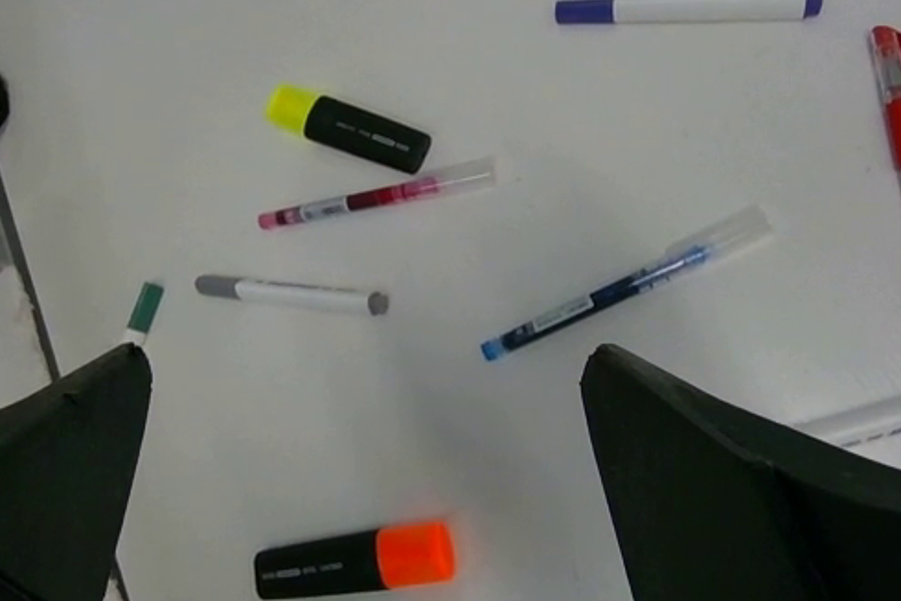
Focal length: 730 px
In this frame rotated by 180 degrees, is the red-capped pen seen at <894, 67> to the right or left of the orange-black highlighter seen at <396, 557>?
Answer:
Left
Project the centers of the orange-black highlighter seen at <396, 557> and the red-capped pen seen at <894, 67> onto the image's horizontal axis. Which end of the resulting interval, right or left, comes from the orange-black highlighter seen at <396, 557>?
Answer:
Left
